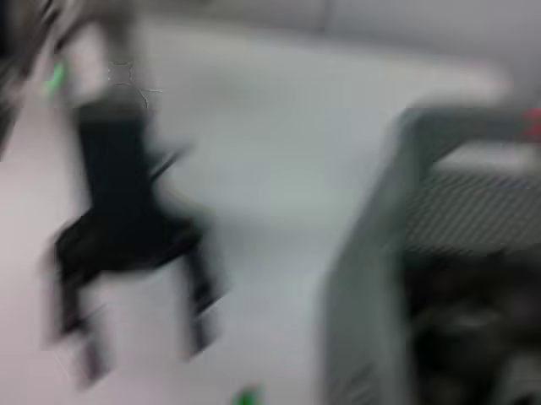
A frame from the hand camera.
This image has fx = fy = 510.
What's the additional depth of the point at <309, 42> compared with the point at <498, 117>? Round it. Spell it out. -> thirty centimetres
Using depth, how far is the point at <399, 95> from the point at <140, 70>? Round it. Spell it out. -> thirty-one centimetres
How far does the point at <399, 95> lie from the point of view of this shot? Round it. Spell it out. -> sixty-four centimetres
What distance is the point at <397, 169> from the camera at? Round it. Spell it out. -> thirty-two centimetres
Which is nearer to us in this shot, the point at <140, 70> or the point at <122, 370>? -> the point at <122, 370>
